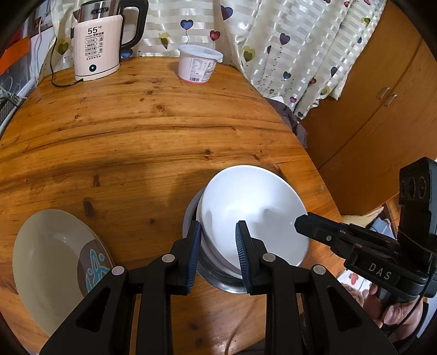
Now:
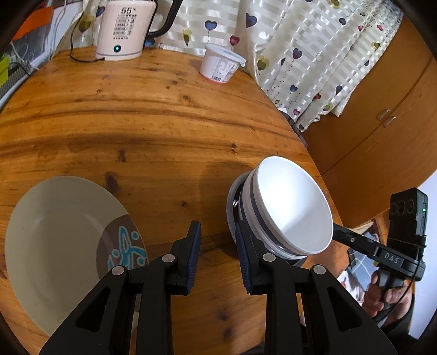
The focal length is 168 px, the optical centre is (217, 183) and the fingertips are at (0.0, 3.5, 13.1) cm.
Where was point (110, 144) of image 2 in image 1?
[86, 170]
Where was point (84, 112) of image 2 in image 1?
[64, 141]
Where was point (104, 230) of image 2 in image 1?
[80, 253]
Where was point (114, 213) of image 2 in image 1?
[86, 239]
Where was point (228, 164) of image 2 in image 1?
[200, 173]
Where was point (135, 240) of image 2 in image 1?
[102, 261]
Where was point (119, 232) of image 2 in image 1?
[90, 254]
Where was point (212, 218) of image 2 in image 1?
[179, 233]
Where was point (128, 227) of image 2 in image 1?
[96, 250]
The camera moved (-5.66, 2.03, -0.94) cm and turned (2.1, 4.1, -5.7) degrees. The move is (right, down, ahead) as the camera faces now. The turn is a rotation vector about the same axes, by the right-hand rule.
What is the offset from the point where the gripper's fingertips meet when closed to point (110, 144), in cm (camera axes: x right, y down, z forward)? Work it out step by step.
In image 1: (86, 170)
Lens distortion: too large to triangulate
Depth by eye ≈ 18.0 cm
Right of the camera ≈ -13.7 cm
Down from the camera ≈ -5.0 cm
Offset = (right, down, depth) − fingertips = (-13.7, -5.0, 18.0) − (0.0, 3.5, 13.1) = (-13.7, -8.5, 4.9) cm
Would closing now pinch that exact spot? no
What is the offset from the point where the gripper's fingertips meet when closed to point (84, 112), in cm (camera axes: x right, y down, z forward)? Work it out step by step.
In image 1: (64, 141)
Lens distortion: too large to triangulate
Depth by eye ≈ 18.2 cm
Right of the camera ≈ -20.5 cm
Down from the camera ≈ -10.9 cm
Offset = (right, down, depth) − fingertips = (-20.5, -10.9, 18.2) − (0.0, 3.5, 13.1) = (-20.5, -14.4, 5.1) cm
Would closing now pinch that exact spot? no
